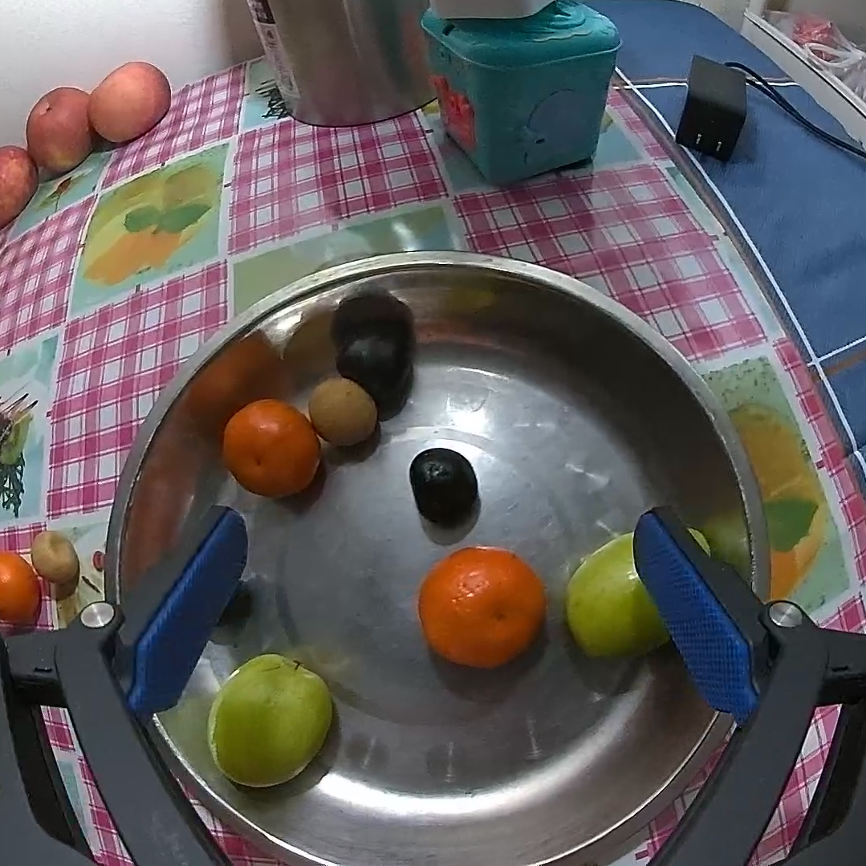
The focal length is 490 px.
How wide must the gripper open to fit around the brown fruit?
Answer: Around 2.4 cm, I'd say.
Depth to the steel bowl, please.
Answer: The depth is 16.6 cm.
How far is the brown fruit from me, looking through this camera?
Answer: That's 17.7 cm.
From where this photo was taken, how far away is the black adapter?
Answer: 21.8 cm, roughly.
Measure how far the black adapter at x=713, y=108 and the steel bowl at x=653, y=412 are from each other.
Answer: Somewhere around 19.0 cm.
